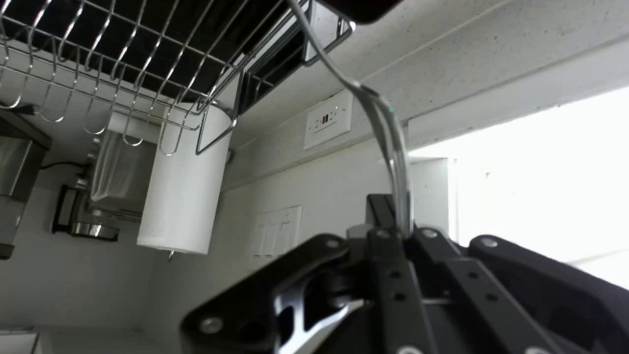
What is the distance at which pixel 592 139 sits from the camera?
35.1cm

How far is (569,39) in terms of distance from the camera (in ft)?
1.133

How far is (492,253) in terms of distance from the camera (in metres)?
0.114

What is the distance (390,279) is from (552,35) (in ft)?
1.246

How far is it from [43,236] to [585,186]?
54.90 inches

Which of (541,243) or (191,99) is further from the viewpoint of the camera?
(191,99)

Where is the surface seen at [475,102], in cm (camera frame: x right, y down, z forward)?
(18.0, -8.7, 41.1)

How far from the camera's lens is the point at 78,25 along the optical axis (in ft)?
1.300

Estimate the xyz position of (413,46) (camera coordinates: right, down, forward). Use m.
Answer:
(0.134, -0.184, 0.504)

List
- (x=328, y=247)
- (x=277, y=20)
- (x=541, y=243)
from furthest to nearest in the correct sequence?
(x=541, y=243) → (x=277, y=20) → (x=328, y=247)

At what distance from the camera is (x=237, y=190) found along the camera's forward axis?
2.986ft

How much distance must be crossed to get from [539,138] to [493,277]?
327 millimetres

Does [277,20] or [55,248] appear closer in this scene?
[277,20]

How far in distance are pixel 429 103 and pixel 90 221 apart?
1.074 m

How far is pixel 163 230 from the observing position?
62.3 centimetres

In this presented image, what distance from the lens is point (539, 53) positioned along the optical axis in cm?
36.4

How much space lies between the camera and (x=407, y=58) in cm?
51.6
